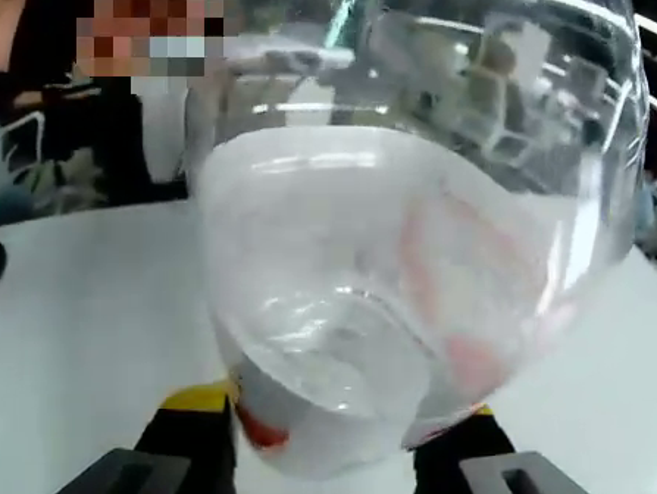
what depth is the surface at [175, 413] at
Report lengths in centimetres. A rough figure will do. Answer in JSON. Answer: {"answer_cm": 7}
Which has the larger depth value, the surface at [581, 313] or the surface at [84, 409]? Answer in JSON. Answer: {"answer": "surface at [581, 313]"}
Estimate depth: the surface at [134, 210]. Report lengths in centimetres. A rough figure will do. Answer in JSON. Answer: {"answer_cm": 26}
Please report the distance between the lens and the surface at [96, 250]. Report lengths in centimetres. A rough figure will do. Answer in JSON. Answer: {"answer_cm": 21}
